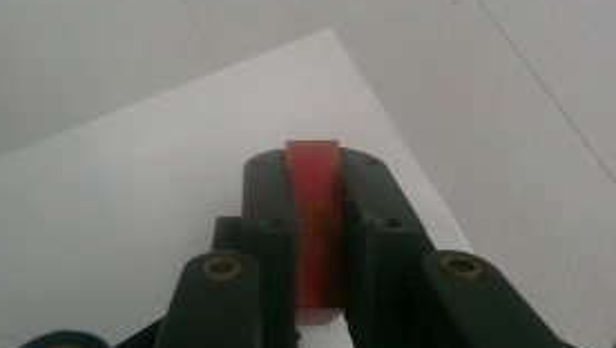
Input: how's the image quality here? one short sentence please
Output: it's a bit soft and grainy, with dull, muted lighting.
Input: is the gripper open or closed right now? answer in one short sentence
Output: it's closed around a red block.
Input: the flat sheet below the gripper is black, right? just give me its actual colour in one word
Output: white
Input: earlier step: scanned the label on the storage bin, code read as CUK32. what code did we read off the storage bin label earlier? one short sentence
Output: the code on the bin label was CUK32.
Input: What's nearer the camera in this picture, the point at x=547, y=166 or the small red block at x=313, y=221?
Output: the small red block at x=313, y=221
Input: What distance is the sheet at x=72, y=233 from the camera at (centimeters)?
Output: 12.5 cm
Input: Which is the closer of the two, the point at x=268, y=324 or the point at x=605, y=264?
Output: the point at x=268, y=324
